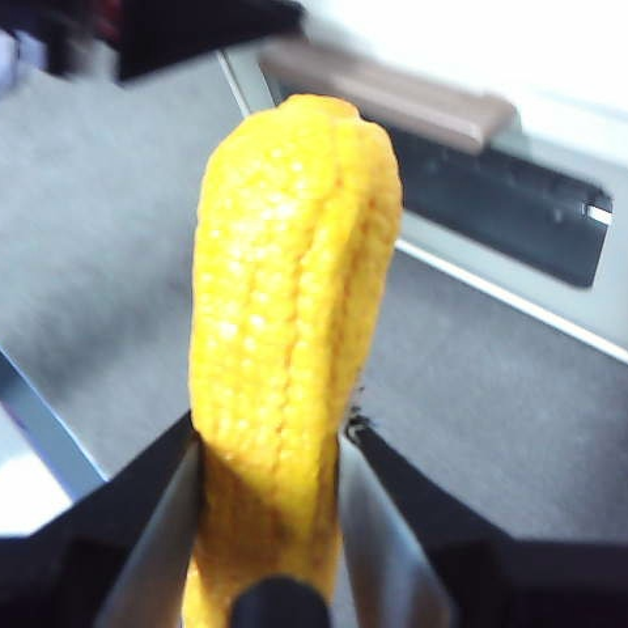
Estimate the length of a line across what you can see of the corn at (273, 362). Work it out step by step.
Real size ≈ 3.2 cm
Opposite edges: (190, 356), (359, 370)
Size in pixels = √((359 - 190)² + (370 - 356)²) = 170 px
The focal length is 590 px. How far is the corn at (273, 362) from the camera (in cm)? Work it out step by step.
Distance = focal length · real size / size in pixels = 590 · 3.2 / 170 = 11.1 cm
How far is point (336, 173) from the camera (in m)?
0.10
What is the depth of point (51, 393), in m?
0.49
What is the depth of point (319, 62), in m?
0.30
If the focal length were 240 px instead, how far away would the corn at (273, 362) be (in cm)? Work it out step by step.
Distance = focal length · real size / size in pixels = 240 · 3.2 / 170 = 4.5 cm
